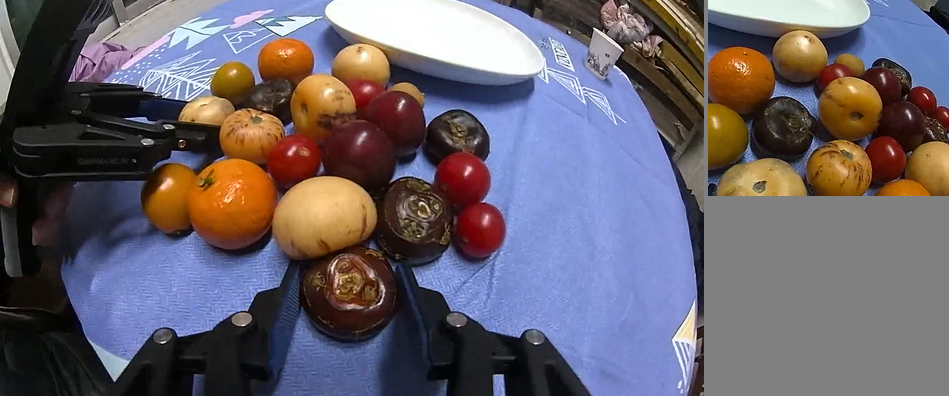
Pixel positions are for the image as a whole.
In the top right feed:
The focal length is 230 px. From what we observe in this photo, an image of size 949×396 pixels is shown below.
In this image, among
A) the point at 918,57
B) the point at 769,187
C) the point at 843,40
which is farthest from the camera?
the point at 918,57

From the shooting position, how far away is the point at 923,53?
0.343 meters

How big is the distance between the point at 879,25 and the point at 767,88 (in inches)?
10.58

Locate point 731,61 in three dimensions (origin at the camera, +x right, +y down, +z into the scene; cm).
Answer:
(-5.8, -2.3, 13.0)

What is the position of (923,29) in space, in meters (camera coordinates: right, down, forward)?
(0.205, -0.142, 0.435)

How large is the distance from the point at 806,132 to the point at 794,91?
0.055m

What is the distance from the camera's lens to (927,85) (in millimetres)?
276

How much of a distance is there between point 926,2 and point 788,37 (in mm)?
1736

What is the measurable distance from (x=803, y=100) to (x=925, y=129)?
105 millimetres

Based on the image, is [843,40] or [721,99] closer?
[721,99]

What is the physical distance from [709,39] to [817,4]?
0.586ft

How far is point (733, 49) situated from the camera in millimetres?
141

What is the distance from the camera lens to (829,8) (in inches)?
12.61

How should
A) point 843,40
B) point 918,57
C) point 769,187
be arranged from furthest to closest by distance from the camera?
1. point 918,57
2. point 843,40
3. point 769,187

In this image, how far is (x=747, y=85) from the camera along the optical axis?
13.1 cm

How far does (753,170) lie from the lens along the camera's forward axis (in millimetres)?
98

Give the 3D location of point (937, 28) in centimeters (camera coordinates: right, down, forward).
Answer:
(27.1, -16.8, 48.9)

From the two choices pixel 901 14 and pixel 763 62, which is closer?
pixel 763 62

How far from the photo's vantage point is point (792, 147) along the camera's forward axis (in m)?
0.131

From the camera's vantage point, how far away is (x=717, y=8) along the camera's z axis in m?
0.240

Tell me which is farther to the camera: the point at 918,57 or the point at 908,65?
the point at 918,57

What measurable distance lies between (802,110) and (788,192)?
0.061 metres

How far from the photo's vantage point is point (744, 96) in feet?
0.430
